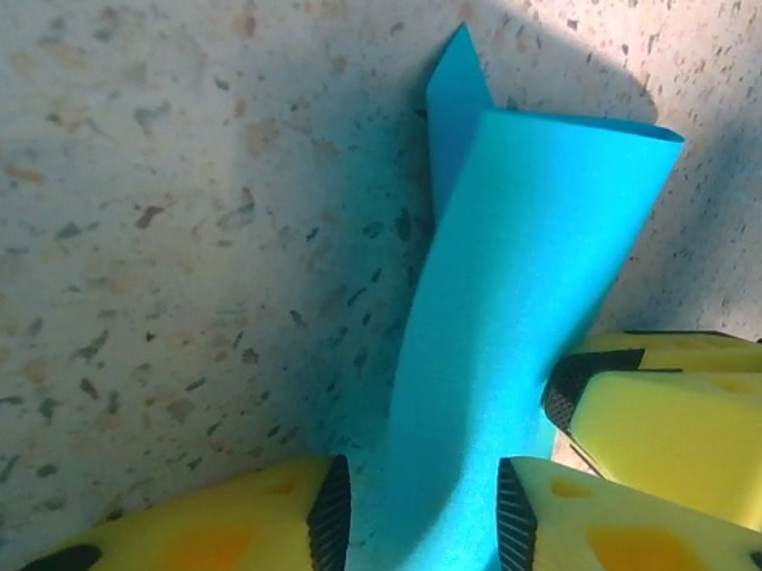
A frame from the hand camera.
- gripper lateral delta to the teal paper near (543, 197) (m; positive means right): +0.019
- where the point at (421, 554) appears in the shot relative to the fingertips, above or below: below
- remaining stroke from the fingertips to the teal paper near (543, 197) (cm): 2.3
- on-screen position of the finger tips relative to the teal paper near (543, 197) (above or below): below
